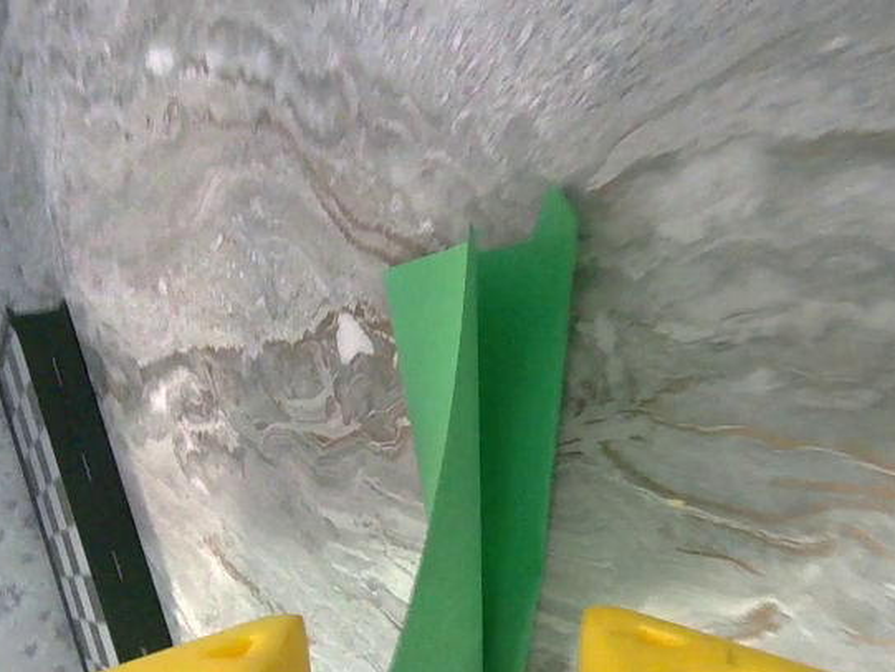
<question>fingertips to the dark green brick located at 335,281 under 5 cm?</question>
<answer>Dark green brick not found.</answer>
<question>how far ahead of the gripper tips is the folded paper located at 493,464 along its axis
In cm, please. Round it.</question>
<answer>9</answer>
